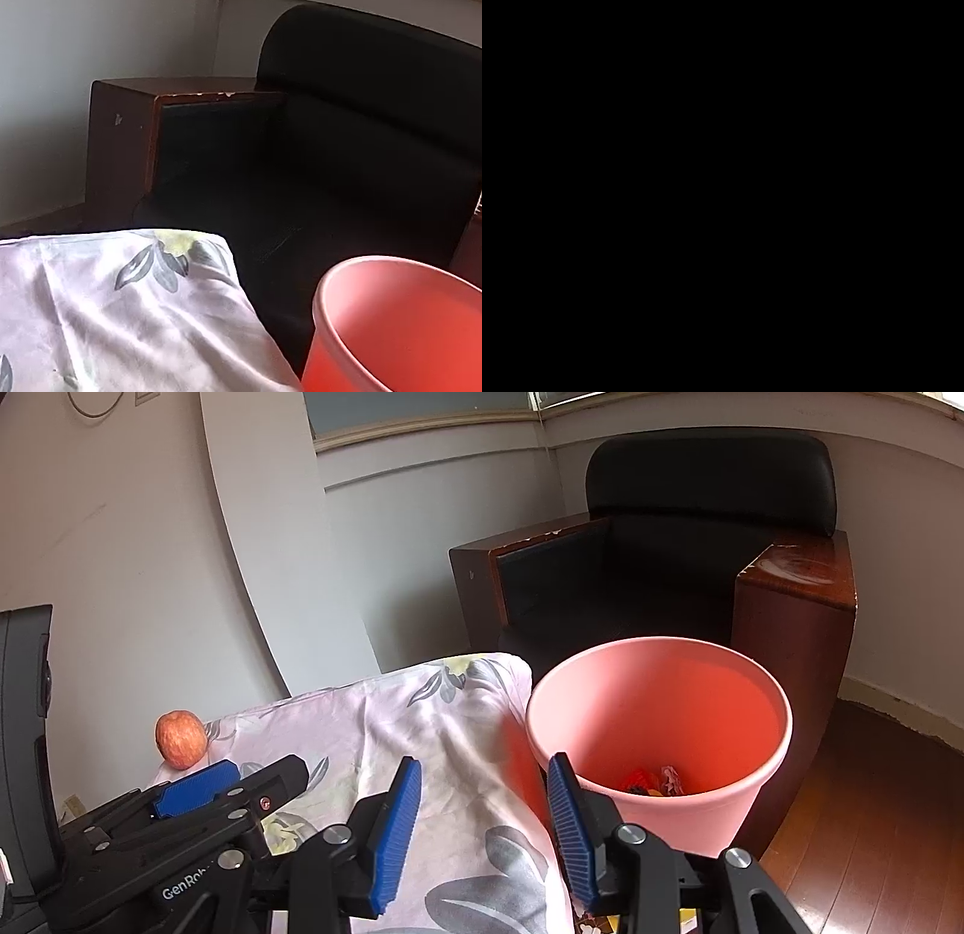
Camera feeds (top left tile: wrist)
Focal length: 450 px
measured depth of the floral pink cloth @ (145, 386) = 258 millimeters.
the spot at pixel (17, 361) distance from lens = 249 millimeters.
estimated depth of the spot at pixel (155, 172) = 845 millimeters.
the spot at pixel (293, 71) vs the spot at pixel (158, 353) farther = The spot at pixel (293, 71).
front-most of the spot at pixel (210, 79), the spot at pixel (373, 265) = The spot at pixel (373, 265).
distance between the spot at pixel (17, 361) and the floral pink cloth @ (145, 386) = 86 millimeters.
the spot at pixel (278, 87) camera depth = 1190 millimeters.
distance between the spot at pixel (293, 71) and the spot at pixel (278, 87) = 61 millimeters.
